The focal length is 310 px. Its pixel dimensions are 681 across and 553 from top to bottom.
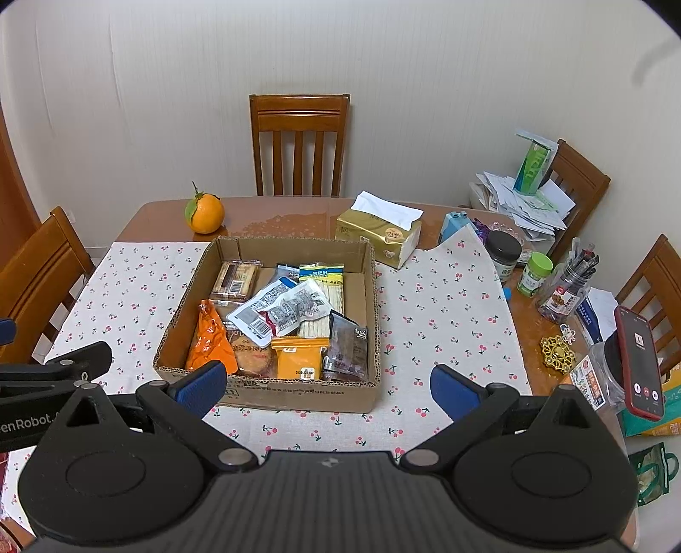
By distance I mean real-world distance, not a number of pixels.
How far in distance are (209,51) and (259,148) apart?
0.482 m

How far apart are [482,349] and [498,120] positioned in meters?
1.163

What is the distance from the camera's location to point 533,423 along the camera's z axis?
2.43 inches

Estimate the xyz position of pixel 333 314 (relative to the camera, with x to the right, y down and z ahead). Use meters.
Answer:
(0.004, 0.029, 0.406)

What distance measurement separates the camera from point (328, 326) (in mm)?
419

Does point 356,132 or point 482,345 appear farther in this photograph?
point 356,132

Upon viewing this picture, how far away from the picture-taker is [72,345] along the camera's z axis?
0.394 m

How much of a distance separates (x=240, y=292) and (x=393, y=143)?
3.481 feet

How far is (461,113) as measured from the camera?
1086 millimetres

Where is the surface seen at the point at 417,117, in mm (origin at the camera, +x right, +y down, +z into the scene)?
(356, -711, 1122)

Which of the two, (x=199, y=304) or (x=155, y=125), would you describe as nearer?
(x=199, y=304)

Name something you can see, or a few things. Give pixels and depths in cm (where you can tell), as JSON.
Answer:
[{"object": "small yellow-orange sachet", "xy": [298, 362], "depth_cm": 36.3}, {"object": "crumpled orange foil bag", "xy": [211, 340], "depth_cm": 37.4}, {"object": "dark see-through packet", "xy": [347, 351]}, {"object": "gold tissue pack", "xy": [377, 236], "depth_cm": 52.3}, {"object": "brown wooden worktop", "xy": [273, 217], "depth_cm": 65.0}, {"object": "shallow open cardboard box", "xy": [298, 394], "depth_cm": 32.3}]

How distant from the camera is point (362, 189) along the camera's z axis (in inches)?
54.11

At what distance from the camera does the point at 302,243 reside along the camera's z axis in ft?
1.600

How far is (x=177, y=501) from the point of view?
0.131ft

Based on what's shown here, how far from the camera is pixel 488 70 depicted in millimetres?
929

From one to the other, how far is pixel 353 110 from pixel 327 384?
1.151m

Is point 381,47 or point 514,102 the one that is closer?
point 381,47
